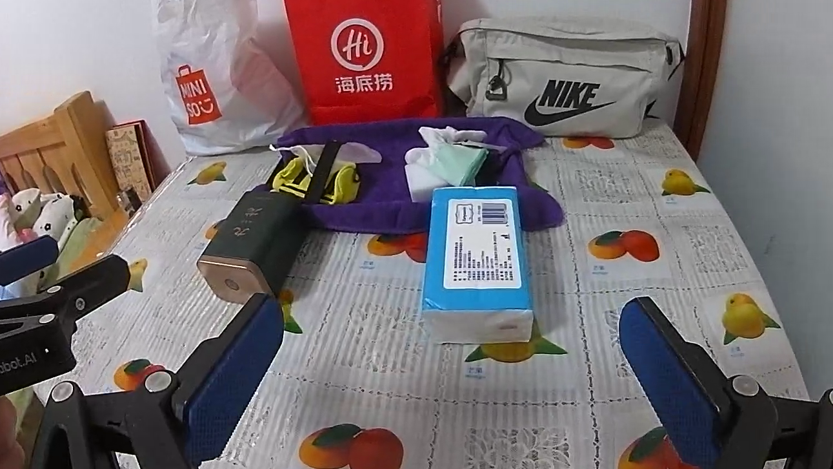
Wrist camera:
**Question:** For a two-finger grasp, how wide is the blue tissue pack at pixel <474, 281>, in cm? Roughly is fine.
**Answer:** My estimate is 9 cm.

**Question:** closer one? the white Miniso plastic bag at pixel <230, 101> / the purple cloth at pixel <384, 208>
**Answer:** That's the purple cloth.

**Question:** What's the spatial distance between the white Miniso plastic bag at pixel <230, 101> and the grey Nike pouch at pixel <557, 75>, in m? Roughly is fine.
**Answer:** Best guess: 0.51 m.

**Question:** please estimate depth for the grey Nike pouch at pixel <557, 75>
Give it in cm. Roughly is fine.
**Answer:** Approximately 56 cm.

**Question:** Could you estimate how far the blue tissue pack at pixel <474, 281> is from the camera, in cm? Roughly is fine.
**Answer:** It's 32 cm away.

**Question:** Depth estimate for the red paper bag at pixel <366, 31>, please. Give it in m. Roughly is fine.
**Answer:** Estimated at 0.56 m.

